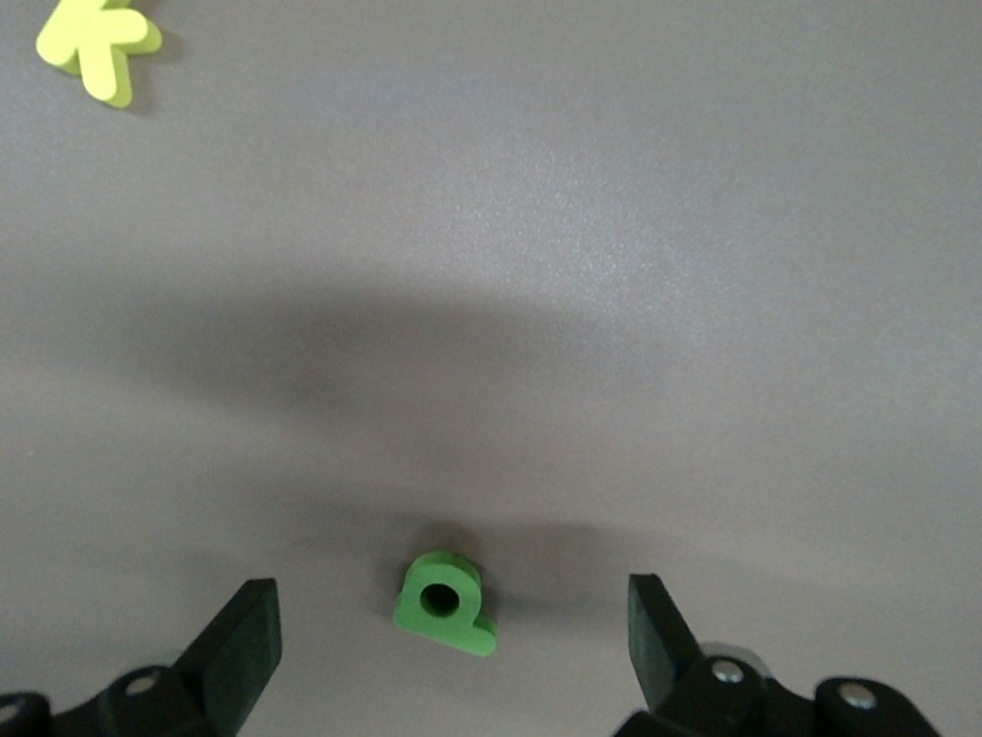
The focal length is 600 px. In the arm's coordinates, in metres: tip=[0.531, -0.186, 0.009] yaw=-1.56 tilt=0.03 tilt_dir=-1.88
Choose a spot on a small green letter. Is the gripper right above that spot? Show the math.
Small green letter: at (444, 604)
Going straight down, the gripper lands at: (455, 575)
Gap right in the image ≈ -0.004 m
Gap up in the image ≈ -0.013 m
Image right, in the arm's axes = (cos(yaw), sin(yaw)) = (cos(-1.56), sin(-1.56)) = (0.011, -1.000)
Image up, in the arm's axes = (-sin(yaw), cos(yaw)) = (1.000, 0.011)
Move = gap right × image right + gap up × image up = -0.004 × (0.011, -1.000) + (-0.013) × (1.000, 0.011) = (-0.013, 0.004) m
New position = tip + move = (0.531, -0.186) + (-0.013, 0.004) = (0.518, -0.182) m
Length of the move = √((-0.013)² + 0.004²) = 0.014 m
Lined up (within 0.02 m)? 0.014 < 0.02, so yes
